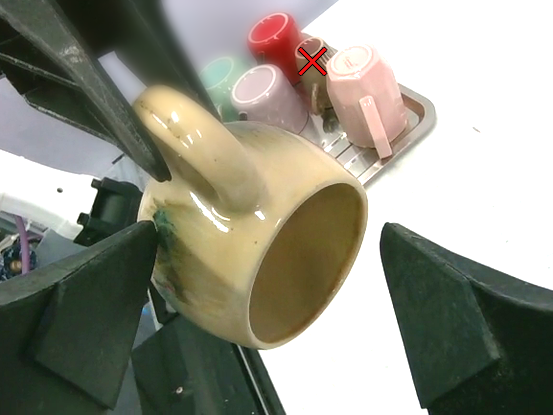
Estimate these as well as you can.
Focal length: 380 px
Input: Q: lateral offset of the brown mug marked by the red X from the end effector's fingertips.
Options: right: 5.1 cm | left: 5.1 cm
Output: right: 5.1 cm
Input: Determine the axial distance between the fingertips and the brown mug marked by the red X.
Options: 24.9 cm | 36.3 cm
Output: 36.3 cm
